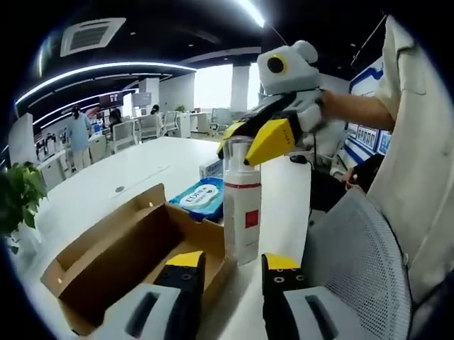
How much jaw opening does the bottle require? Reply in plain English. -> My estimate is 31mm.
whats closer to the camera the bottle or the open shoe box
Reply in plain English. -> The bottle sits closer.
